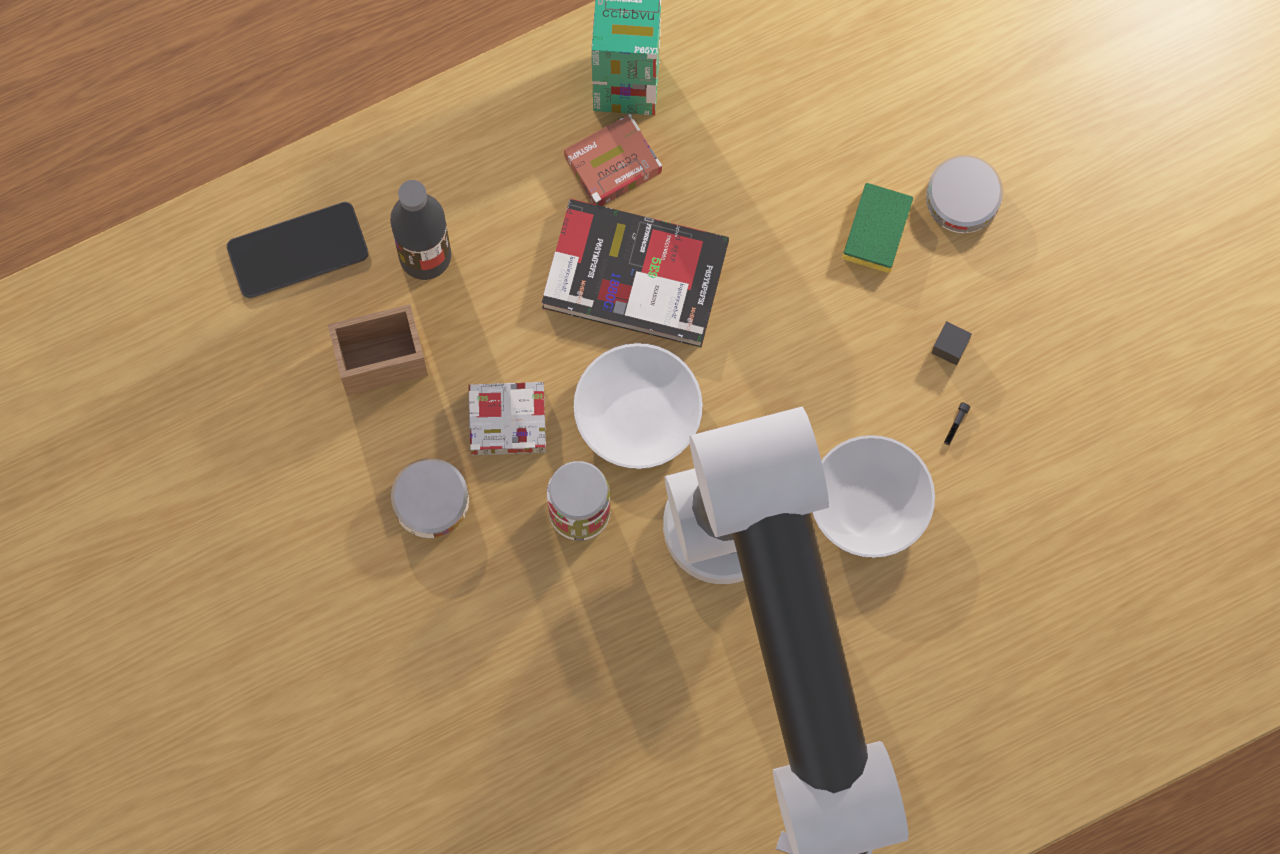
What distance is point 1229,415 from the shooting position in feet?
12.288

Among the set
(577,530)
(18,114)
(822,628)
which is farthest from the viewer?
(18,114)

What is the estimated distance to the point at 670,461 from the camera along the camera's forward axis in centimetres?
373.1

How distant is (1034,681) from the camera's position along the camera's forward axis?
3.674 metres

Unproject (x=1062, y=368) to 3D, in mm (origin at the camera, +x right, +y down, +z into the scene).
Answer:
(476, -66, 3757)

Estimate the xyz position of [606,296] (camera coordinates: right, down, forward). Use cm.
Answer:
(-3.8, -14.7, 375.2)

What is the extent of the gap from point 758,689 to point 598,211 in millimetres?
571

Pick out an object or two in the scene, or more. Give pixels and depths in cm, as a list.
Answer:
- phone (297, 249): 377.8 cm
- bowl (875, 496): 371.8 cm

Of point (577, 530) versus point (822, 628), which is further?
point (577, 530)

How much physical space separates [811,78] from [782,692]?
0.928m

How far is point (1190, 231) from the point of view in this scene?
3.796m

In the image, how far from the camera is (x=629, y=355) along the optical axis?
3741 millimetres

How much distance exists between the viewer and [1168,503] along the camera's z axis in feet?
12.210

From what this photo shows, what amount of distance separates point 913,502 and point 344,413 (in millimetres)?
644

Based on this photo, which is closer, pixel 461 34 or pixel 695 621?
pixel 695 621

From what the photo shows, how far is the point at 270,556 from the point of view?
3.704m

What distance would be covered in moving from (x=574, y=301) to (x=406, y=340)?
7.66 inches

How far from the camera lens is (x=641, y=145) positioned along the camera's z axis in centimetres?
378.8
